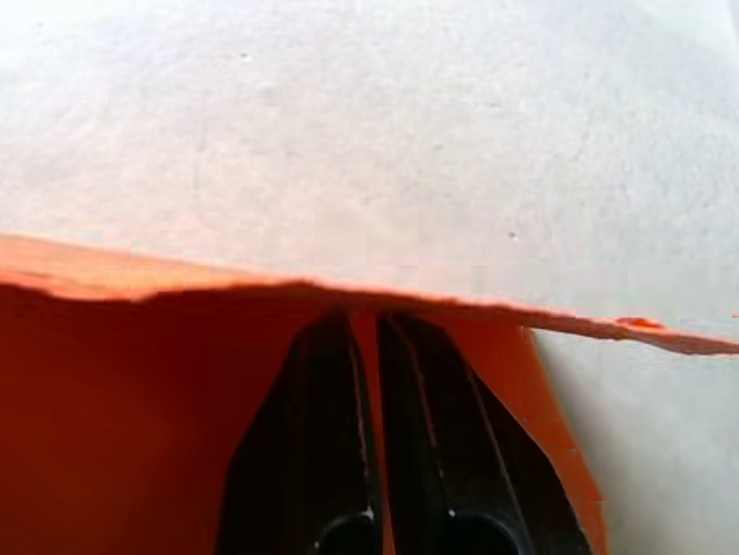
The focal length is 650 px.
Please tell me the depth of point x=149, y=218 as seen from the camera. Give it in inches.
Maybe 4.4 inches.
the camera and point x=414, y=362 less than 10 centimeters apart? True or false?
True
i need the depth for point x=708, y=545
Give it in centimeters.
Estimated at 13.0 centimeters.
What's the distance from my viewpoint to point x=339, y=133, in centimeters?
Somewhere near 14.5 centimeters.
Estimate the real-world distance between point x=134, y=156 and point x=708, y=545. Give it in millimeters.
Somewhere around 135 millimeters.
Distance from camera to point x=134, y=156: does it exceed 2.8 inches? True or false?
True
